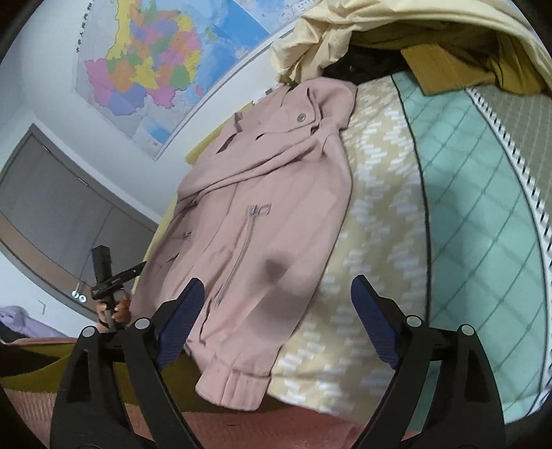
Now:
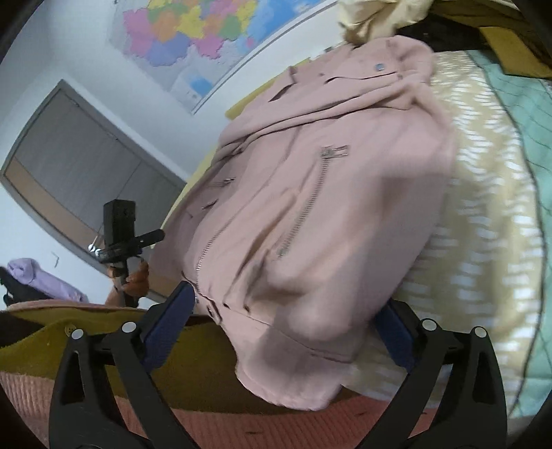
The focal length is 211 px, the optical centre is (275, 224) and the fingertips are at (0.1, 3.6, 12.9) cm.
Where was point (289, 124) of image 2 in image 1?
[229, 182]
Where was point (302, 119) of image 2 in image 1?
[238, 177]
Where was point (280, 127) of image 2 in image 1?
[223, 184]
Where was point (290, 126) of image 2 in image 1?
[230, 183]
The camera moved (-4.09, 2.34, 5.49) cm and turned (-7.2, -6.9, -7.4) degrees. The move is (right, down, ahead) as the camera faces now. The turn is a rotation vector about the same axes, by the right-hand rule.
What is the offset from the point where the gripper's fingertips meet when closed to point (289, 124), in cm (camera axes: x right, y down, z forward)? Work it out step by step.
Match in image 1: (229, 182)
Lens distortion: too large to triangulate
Depth by eye ≈ 23.6 cm
Right of the camera ≈ 1.7 cm
Down from the camera ≈ -12.1 cm
From the fingertips = (right, down, depth) − fingertips = (1.7, -12.1, 23.6) − (0.1, 3.6, 12.9) = (1.6, -15.7, 10.7) cm
Is that point where the fingertips would close? no
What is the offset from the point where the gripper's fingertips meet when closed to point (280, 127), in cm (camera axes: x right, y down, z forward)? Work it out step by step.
Match in image 1: (223, 184)
Lens distortion: too large to triangulate
Depth by eye ≈ 25.1 cm
Right of the camera ≈ 0.6 cm
Down from the camera ≈ -12.4 cm
From the fingertips = (right, down, depth) − fingertips = (0.6, -12.4, 25.1) − (0.1, 3.6, 12.9) = (0.5, -16.0, 12.2) cm
Is that point where the fingertips would close? no
